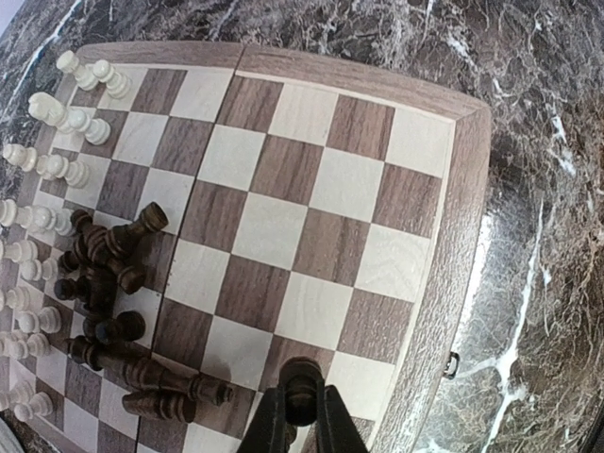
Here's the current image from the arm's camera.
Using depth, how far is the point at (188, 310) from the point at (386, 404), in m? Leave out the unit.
0.107
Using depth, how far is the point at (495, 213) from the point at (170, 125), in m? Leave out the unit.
0.191
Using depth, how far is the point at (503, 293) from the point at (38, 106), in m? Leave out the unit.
0.291
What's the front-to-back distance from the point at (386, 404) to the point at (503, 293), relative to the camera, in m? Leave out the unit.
0.023
